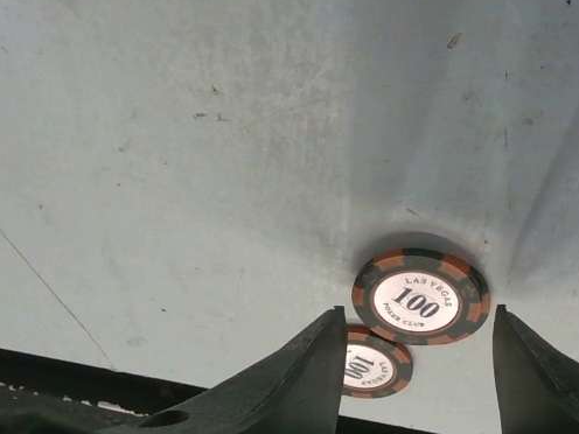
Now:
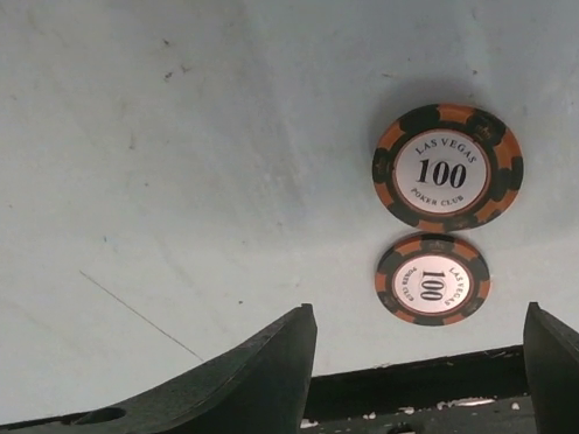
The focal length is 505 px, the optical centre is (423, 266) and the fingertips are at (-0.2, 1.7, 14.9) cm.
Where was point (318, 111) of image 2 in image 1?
[333, 208]
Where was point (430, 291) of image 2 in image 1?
[353, 370]
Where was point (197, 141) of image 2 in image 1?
[198, 176]
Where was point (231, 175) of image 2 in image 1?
[217, 216]
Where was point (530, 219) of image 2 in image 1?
[467, 353]
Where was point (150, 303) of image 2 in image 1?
[60, 275]
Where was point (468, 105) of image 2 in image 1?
[467, 262]
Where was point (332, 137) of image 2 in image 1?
[334, 230]
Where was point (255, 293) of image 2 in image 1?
[183, 309]
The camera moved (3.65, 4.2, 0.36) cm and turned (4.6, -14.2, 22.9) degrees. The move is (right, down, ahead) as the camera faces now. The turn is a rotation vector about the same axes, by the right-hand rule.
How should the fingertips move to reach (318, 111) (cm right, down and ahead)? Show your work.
Same point in image 1: (333, 208)
Lens distortion: small
Without the rotation = (333, 208) rotated by (-4.6, 14.2, -22.9) degrees = (449, 263)
Parallax in y = 263 − 111 = 152 px
Pixels from centre = 263 − 266 = -3 px
Depth = (focal length × move down − pixels from centre × move ahead) / parallax = (505 × 4.2 − (-3) × 0.36) / 152 = (2121 − (-1.08)) / 152 = 2122.08 / 152 = 14.0 cm
Right of the camera = (x − centre x) × depth / focal length = (318 − 423) × 14.0 / 505 = -2.9 cm
Down from the camera = (y − centre y) × depth / focal length = (111 − 266) × 14.0 / 505 = -4.3 cm
Offset = (right, down, depth) − fingertips = (-2.9, -4.3, 14.0) − (-0.2, 1.7, 14.9) = (-2.7, -6.0, -0.9) cm
Between the fingers? no
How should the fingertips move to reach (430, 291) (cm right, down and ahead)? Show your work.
Same point in image 1: (353, 370)
Lens distortion: small
Without the rotation = (353, 370) rotated by (-4.6, 14.2, -22.9) degrees = (531, 408)
Parallax in y = 408 − 291 = 117 px
Pixels from centre = 408 − 266 = 142 px
Depth = (focal length × move down − pixels from centre × move ahead) / parallax = (505 × 4.2 − 142 × 0.36) / 117 = (2121 − 51.12) / 117 = 2069.88 / 117 = 17.7 cm
Right of the camera = (x − centre x) × depth / focal length = (430 − 423) × 17.7 / 505 = 0.2 cm
Down from the camera = (y − centre y) × depth / focal length = (291 − 266) × 17.7 / 505 = 0.9 cm
Offset = (right, down, depth) − fingertips = (0.2, 0.9, 17.7) − (-0.2, 1.7, 14.9) = (0.4, -0.8, 2.8) cm
Between the fingers? no
